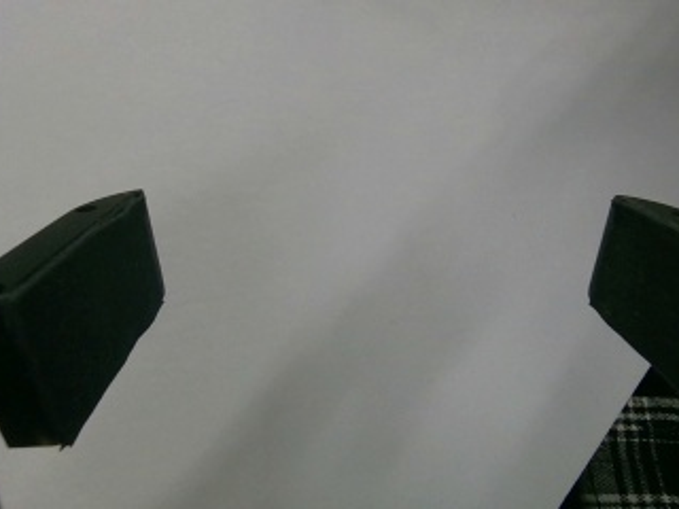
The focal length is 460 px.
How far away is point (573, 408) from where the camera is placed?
151 millimetres

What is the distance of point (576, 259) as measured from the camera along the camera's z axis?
176mm

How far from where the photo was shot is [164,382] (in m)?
0.15

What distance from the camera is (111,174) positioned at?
0.623ft

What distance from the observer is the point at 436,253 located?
0.18m

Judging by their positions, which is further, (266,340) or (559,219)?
(559,219)

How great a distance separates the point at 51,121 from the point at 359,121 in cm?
13.4

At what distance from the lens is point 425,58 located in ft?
0.74

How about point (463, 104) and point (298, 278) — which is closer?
point (298, 278)

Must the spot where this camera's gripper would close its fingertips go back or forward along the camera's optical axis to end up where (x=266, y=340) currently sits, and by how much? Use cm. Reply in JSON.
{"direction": "forward", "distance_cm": 5.2}

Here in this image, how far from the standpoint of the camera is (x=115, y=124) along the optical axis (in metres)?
0.20

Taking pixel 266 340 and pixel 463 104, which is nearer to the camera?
pixel 266 340

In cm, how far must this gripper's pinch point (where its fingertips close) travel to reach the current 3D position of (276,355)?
6.9

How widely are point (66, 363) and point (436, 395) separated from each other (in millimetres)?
116

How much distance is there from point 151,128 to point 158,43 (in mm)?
54

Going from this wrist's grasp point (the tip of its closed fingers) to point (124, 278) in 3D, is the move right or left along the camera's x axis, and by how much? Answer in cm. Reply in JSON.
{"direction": "left", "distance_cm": 4.4}

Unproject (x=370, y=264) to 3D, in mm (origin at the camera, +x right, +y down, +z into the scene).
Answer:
(12, 4, 174)

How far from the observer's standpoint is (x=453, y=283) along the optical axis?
0.17 metres

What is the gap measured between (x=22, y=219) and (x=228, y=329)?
0.09 meters

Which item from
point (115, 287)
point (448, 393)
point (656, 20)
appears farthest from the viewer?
point (656, 20)

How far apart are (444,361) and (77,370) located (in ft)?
0.39

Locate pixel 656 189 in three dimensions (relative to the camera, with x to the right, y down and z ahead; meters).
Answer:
(0.135, -0.028, 0.192)

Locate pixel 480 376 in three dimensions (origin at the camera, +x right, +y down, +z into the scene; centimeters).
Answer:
(4.8, 4.2, 15.5)

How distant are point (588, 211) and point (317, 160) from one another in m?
0.11

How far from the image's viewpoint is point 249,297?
6.57 inches

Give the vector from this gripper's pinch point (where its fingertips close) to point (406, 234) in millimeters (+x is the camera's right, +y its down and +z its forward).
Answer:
(19, -3, 72)

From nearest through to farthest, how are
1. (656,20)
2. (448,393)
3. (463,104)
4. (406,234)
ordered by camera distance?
1. (448,393)
2. (406,234)
3. (463,104)
4. (656,20)
